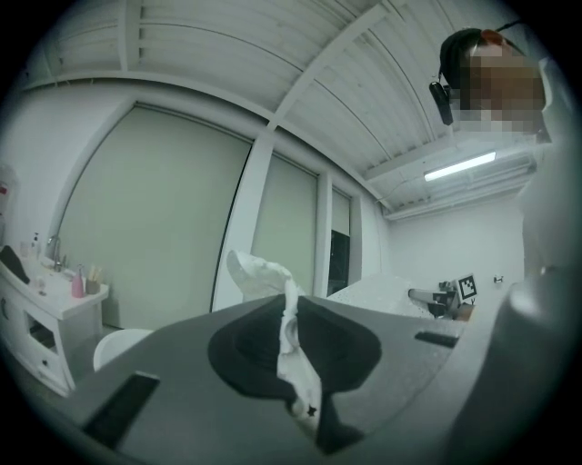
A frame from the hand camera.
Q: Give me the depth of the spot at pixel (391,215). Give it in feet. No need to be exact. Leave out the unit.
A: 8
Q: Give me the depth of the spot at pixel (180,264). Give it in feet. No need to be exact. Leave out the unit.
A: 3
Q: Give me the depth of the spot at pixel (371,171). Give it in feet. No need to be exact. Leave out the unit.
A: 6
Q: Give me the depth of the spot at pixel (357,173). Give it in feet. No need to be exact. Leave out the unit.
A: 6
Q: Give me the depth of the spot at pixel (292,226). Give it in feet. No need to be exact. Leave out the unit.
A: 5
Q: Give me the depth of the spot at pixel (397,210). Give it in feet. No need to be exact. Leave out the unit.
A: 9
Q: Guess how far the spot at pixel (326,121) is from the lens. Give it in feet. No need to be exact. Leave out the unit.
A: 4
